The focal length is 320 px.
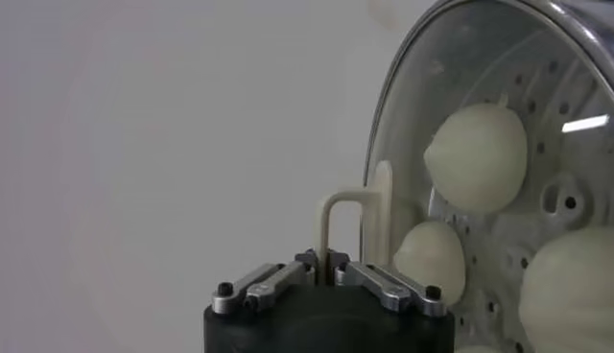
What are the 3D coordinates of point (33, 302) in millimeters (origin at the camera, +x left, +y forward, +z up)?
(437, 496, -198)

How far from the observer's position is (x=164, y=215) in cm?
51.7

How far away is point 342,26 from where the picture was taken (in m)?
0.528

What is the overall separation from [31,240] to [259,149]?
15.26 inches

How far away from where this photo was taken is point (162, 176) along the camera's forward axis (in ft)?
1.689

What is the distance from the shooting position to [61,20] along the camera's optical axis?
48.5 cm

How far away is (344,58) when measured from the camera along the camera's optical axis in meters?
0.527

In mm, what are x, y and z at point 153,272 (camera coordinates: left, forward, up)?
(253, 514, -156)

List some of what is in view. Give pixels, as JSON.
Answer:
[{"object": "cream bar handle", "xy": [350, 206]}]

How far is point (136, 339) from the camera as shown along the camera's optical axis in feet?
1.668

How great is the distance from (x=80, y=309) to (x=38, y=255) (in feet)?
0.351

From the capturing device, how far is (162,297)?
513mm

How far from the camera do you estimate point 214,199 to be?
52.1 cm

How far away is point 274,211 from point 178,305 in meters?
0.219

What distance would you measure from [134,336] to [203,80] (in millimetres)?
431
